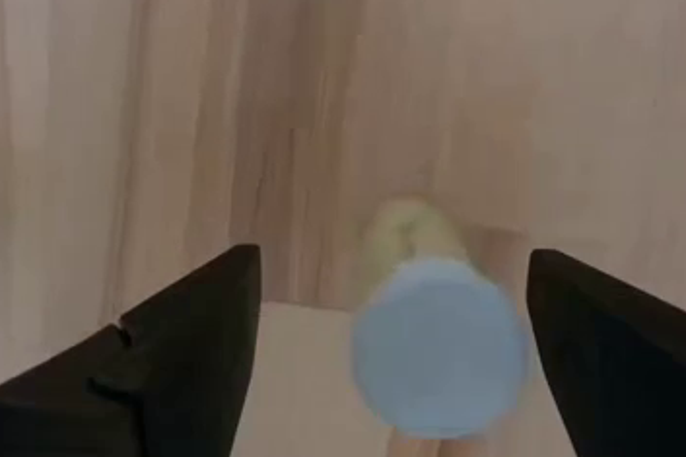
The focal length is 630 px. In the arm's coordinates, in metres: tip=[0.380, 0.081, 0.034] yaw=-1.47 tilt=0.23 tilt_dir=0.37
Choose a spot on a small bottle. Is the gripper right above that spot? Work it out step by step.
Small bottle: pixel (438, 335)
Spot straight below the gripper: (408, 283)
Gap right in the picture ~ 0.004 m
Gap up in the picture ~ -0.003 m
Picture right, in the arm's axes = (cos(yaw), sin(yaw)) = (cos(-1.47), sin(-1.47)) = (0.101, -0.995)
Picture up, in the arm's axes = (-sin(yaw), cos(yaw)) = (0.995, 0.101)
Move = gap right * picture right + gap up * picture up = 0.004 * (0.101, -0.995) + (-0.003) * (0.995, 0.101) = (-0.003, -0.004) m
New position = tip + move = (0.380, 0.081) + (-0.003, -0.004) = (0.377, 0.077) m
Length of the move = sqrt((-0.003)**2 + (-0.004)**2) = 0.005 m
Lined up (within 0.02 m)? 0.005 < 0.02, so yes
